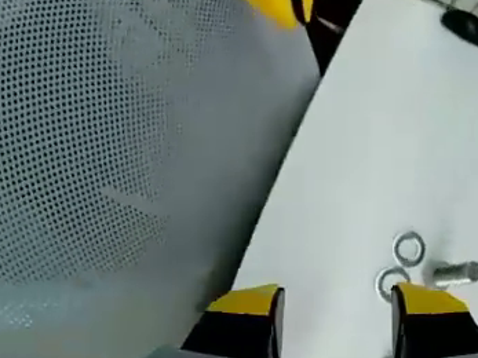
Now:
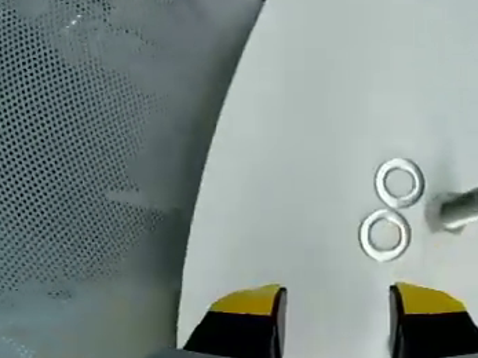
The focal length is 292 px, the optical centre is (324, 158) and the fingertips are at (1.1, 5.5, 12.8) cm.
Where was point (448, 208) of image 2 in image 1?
[440, 272]
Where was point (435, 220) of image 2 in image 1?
[429, 279]
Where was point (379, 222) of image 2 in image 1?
[389, 275]
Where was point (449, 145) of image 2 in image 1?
[446, 226]
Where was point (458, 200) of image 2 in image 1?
[448, 268]
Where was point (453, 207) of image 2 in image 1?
[444, 272]
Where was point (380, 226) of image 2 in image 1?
[389, 278]
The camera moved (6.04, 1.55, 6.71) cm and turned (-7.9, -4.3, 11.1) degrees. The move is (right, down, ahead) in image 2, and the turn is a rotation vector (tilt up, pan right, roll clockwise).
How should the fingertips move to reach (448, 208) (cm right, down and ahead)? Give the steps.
Same point in image 1: (440, 272)
Lens distortion: too large to triangulate
Depth by eye ≈ 16.9 cm
Right of the camera ≈ 7.7 cm
Down from the camera ≈ 3.1 cm
From the fingertips = (right, down, depth) − fingertips = (7.7, 3.1, 16.9) − (1.1, 5.5, 12.8) = (6.6, -2.4, 4.1) cm
If I closed now, would that point be between the fingertips? no
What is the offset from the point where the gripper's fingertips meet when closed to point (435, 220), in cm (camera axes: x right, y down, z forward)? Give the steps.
Same point in image 1: (429, 279)
Lens distortion: too large to triangulate
Depth by eye ≈ 19.5 cm
Right of the camera ≈ 7.9 cm
Down from the camera ≈ 4.5 cm
From the fingertips = (right, down, depth) − fingertips = (7.9, 4.5, 19.5) − (1.1, 5.5, 12.8) = (6.8, -1.0, 6.7) cm
If I closed now, would that point be between the fingertips? no
